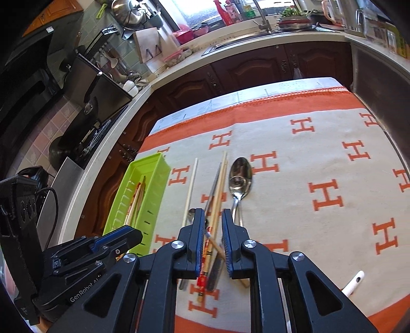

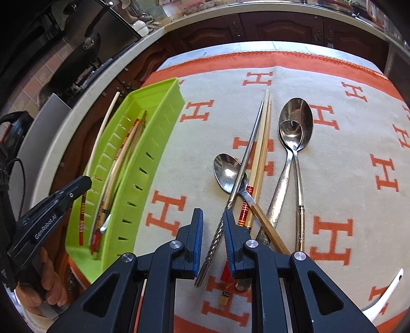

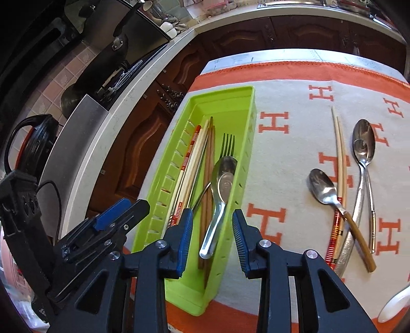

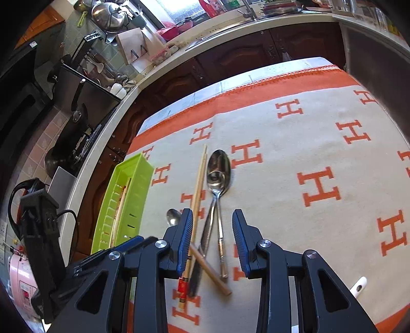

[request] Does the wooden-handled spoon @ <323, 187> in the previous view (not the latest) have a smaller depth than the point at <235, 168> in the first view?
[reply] yep
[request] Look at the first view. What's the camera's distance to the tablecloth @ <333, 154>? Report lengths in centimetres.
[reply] 20.0
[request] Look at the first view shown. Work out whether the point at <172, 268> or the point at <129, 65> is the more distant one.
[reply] point at <129, 65>
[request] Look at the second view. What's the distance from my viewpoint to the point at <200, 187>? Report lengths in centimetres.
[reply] 16.5
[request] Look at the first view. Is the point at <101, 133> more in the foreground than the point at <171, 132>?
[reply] nope
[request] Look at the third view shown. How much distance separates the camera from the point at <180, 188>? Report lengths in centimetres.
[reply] 22.9
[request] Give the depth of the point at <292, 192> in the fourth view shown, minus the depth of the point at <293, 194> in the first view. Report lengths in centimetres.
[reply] -3.5
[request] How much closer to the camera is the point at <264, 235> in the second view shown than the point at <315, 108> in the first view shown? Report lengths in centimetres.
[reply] 14.6
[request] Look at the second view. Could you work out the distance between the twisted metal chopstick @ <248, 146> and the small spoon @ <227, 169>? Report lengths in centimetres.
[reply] 3.6
